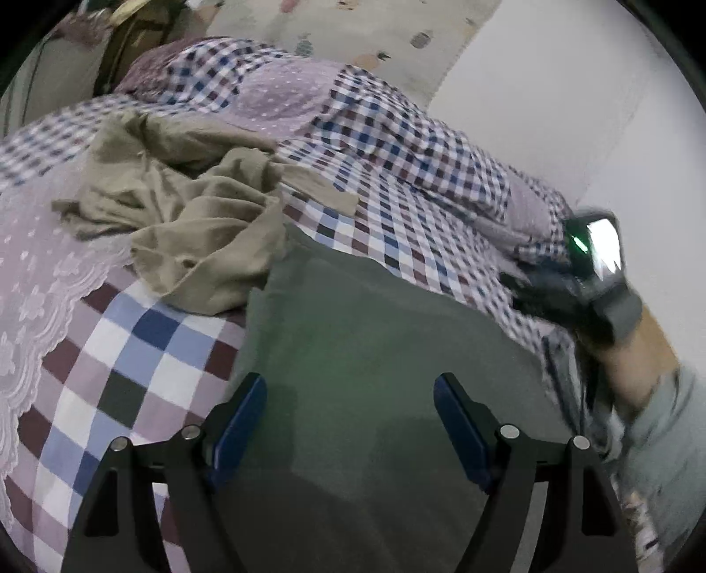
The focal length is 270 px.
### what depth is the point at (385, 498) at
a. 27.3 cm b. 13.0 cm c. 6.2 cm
b

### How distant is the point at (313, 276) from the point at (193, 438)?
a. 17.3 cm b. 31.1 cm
a

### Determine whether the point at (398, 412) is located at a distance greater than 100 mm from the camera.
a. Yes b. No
a

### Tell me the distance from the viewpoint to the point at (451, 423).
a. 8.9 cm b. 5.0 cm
a

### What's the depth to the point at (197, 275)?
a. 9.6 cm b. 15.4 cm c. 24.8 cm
b

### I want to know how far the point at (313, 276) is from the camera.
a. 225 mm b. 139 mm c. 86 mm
a

